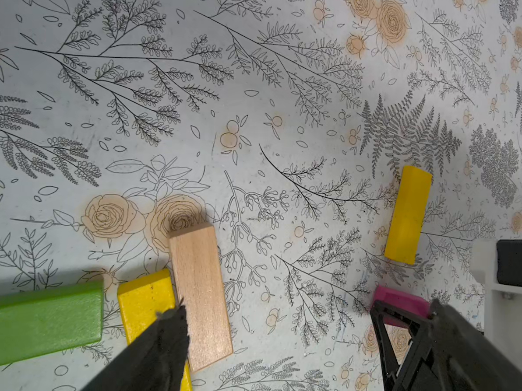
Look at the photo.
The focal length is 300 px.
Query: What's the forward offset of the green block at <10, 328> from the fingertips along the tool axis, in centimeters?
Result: The green block at <10, 328> is 3.8 centimeters ahead.
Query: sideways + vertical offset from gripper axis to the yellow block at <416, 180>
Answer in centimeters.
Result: It's 11.7 centimeters right and 7.3 centimeters down.
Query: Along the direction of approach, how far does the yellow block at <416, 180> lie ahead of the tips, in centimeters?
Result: Looks like 19.6 centimeters.
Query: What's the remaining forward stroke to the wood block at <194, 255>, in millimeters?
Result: Roughly 87 millimeters.
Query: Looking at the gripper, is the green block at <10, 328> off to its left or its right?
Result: For the green block at <10, 328>, it's left.
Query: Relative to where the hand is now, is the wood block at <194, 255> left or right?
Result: Going by the photo, left.
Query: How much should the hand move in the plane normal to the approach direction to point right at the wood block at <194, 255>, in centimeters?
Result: Move the gripper 7.3 centimeters left and 6.0 centimeters down.
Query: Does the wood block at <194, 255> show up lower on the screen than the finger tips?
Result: No.
